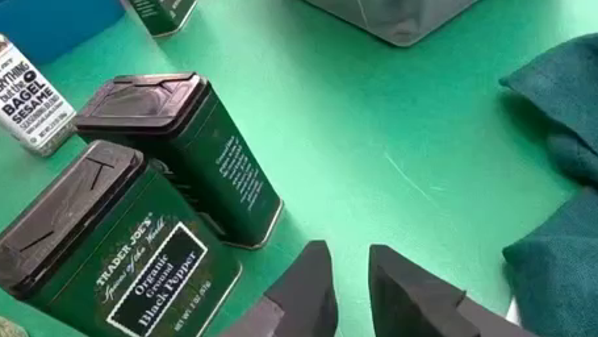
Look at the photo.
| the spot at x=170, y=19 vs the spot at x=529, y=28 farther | the spot at x=170, y=19 |
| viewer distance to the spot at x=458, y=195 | 19.5 centimeters |
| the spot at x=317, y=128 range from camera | 25.7 centimeters |
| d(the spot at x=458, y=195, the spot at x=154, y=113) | 13.6 centimeters |
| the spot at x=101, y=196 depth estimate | 13.6 centimeters |
